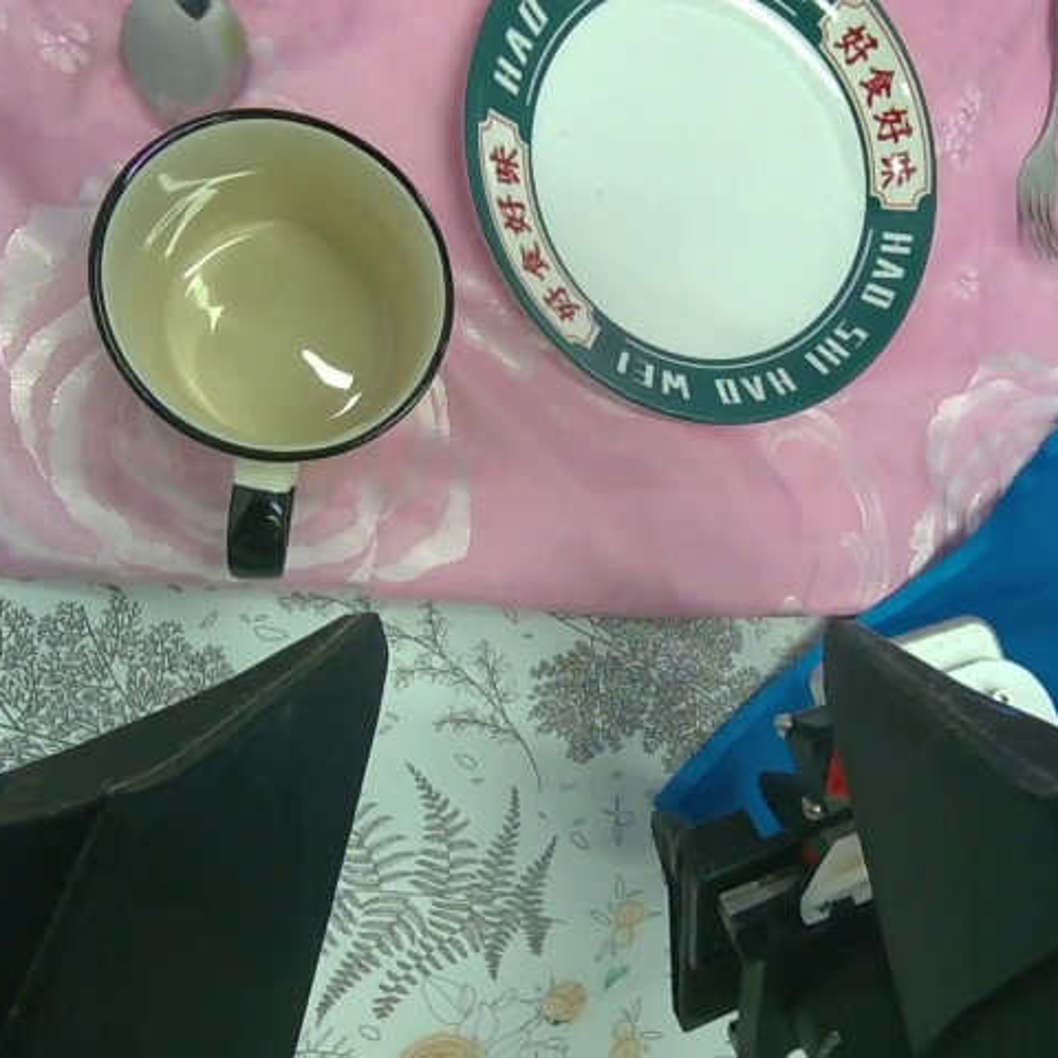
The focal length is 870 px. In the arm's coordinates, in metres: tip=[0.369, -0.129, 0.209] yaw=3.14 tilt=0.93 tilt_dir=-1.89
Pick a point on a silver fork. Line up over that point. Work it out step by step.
Silver fork: pixel (1043, 168)
Where the gripper would land: (421, 580)
Error right in the picture ≈ 0.290 m
Error up in the picture ≈ 0.189 m
Picture right, in the arm's axes = (cos(yaw), sin(yaw)) = (cos(3.14), sin(3.14)) = (-1.000, 0.002)
Picture up, in the arm's axes = (-sin(yaw), cos(yaw)) = (-0.002, -1.000)
Move = error right × picture right + error up × picture up = 0.290 × (-1.000, 0.002) + 0.189 × (-0.002, -1.000) = (-0.290, -0.188) m
Target = tip + move = (0.369, -0.129) + (-0.290, -0.188) = (0.079, -0.317) m
Distance to move = √((-0.290)² + (-0.188)²) = 0.346 m
Lined up before the move (within 0.02 m)? 0.346 ≥ 0.02, so no
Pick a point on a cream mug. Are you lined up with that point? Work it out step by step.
Cream mug: pixel (274, 287)
Where the gripper would land: (421, 580)
Error right in the picture ≈ -0.049 m
Error up in the picture ≈ 0.099 m
Picture right, in the arm's axes = (cos(yaw), sin(yaw)) = (cos(3.14), sin(3.14)) = (-1.000, 0.002)
Picture up, in the arm's axes = (-sin(yaw), cos(yaw)) = (-0.002, -1.000)
Move = error right × picture right + error up × picture up = -0.049 × (-1.000, 0.002) + 0.099 × (-0.002, -1.000) = (0.049, -0.099) m
Target = tip + move = (0.369, -0.129) + (0.049, -0.099) = (0.418, -0.228) m
Distance to move = √(0.049² + (-0.099)²) = 0.110 m
Lined up (within 0.02 m)? 0.110 ≥ 0.02, so no
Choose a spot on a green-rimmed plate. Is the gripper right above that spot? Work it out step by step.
Green-rimmed plate: pixel (704, 186)
Where the gripper would land: (421, 580)
Error right in the picture ≈ 0.111 m
Error up in the picture ≈ 0.154 m
Picture right, in the arm's axes = (cos(yaw), sin(yaw)) = (cos(3.14), sin(3.14)) = (-1.000, 0.002)
Picture up, in the arm's axes = (-sin(yaw), cos(yaw)) = (-0.002, -1.000)
Move = error right × picture right + error up × picture up = 0.111 × (-1.000, 0.002) + 0.154 × (-0.002, -1.000) = (-0.111, -0.154) m
Target = tip + move = (0.369, -0.129) + (-0.111, -0.154) = (0.258, -0.283) m
Distance to move = √((-0.111)² + (-0.154)²) = 0.190 m
Lined up (within 0.02 m)? 0.190 ≥ 0.02, so no
